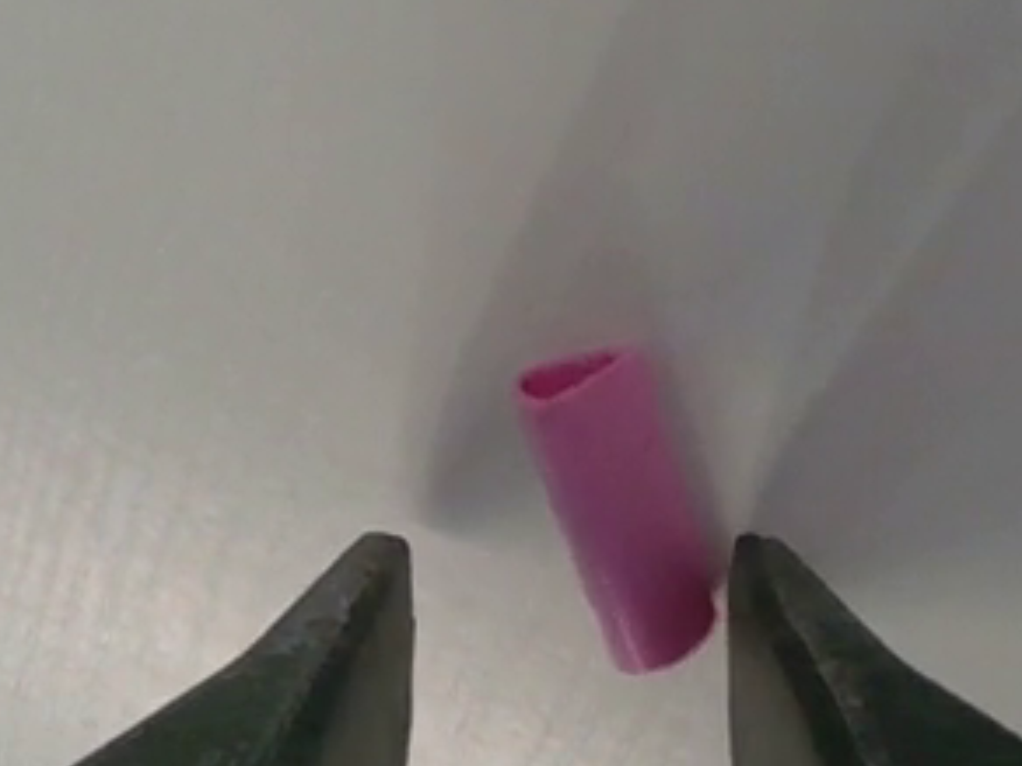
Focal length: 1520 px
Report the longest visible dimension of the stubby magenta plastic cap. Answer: 0.03 m
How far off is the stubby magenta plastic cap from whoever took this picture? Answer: 0.15 m
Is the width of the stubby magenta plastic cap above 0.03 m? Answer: no
